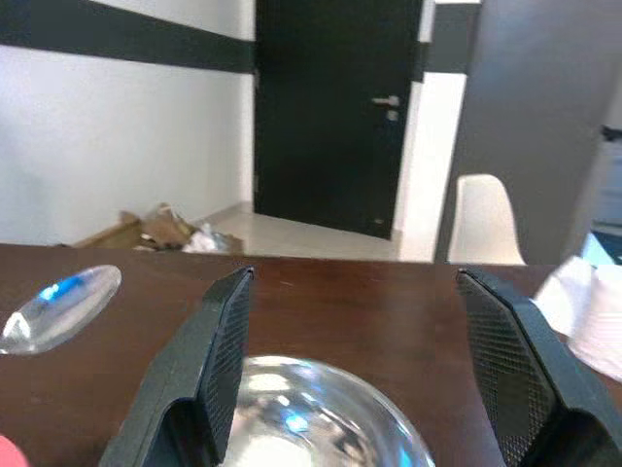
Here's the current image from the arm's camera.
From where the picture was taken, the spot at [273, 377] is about 0.277 m away.
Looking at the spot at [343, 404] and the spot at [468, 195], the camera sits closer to the spot at [343, 404].
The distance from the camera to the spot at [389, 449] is 0.237 m.
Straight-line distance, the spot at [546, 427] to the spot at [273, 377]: 0.232 m.
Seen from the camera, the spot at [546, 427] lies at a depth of 0.066 m.
